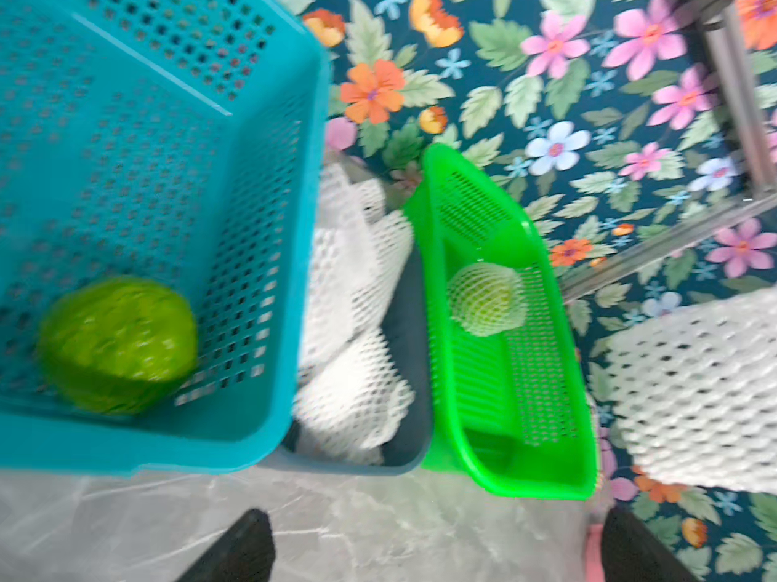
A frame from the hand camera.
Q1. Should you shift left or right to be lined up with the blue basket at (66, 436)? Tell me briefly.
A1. From what I can see, left.

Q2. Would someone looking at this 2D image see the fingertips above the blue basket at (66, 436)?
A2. No.

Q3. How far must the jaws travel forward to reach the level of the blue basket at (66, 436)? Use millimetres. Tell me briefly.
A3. 50 millimeters forward.

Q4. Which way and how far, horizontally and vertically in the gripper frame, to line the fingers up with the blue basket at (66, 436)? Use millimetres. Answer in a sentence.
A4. Move 137 millimeters left and 22 millimeters down.

